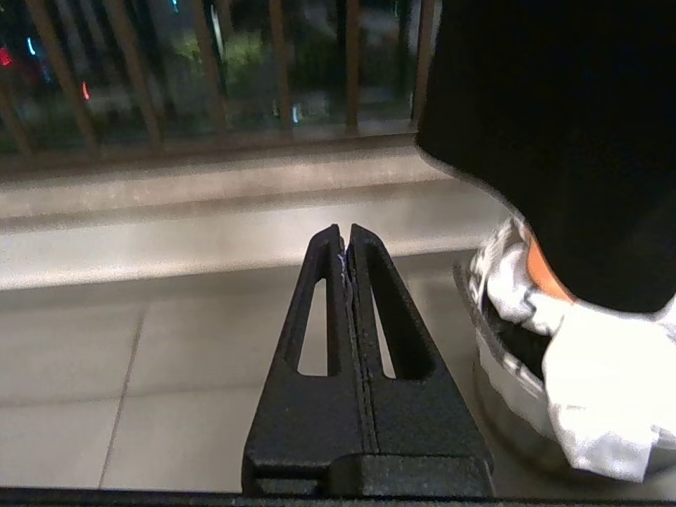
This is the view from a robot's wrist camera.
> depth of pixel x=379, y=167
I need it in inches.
around 35.4 in
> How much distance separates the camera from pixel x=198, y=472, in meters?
around 0.730 m
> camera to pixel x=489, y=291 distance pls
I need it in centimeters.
around 59.9 cm
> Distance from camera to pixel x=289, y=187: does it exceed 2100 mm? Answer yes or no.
no
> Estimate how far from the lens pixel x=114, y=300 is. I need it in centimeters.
around 98.7 cm
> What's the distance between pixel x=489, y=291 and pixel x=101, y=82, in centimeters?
around 74.8 cm
